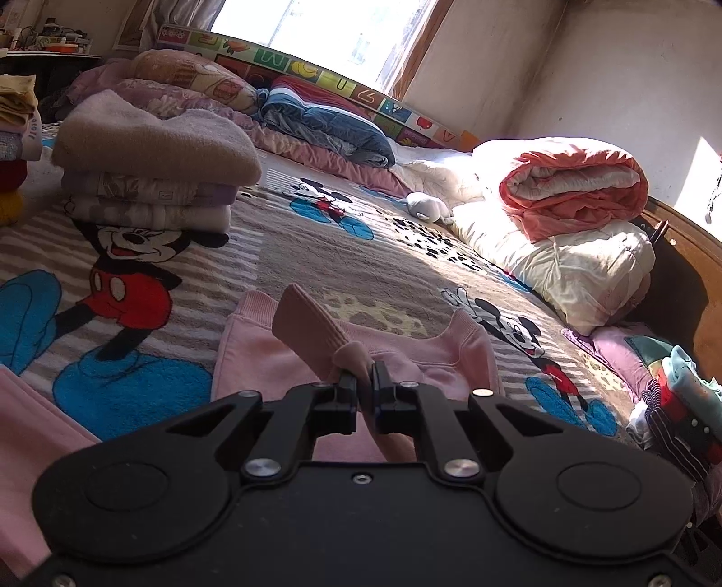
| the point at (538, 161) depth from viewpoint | 85.3cm |
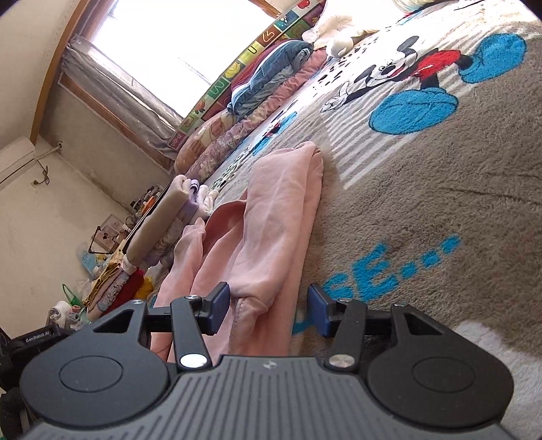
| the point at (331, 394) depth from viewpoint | 4.4cm |
